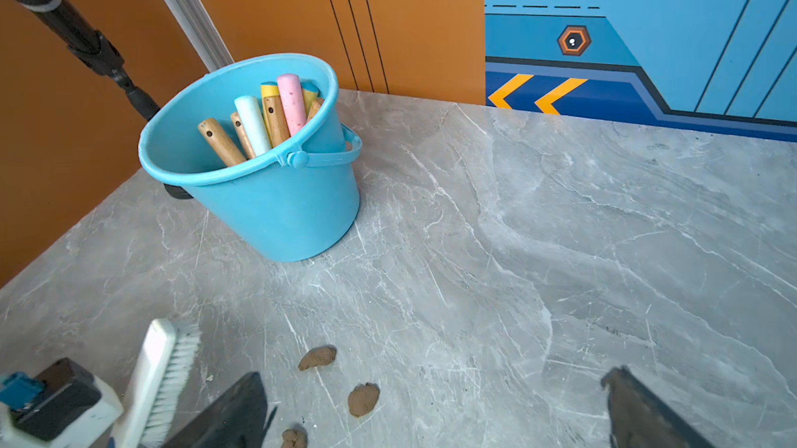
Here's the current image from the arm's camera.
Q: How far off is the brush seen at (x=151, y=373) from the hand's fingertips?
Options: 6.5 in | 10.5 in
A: 10.5 in
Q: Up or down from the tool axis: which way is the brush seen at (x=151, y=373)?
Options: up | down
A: down
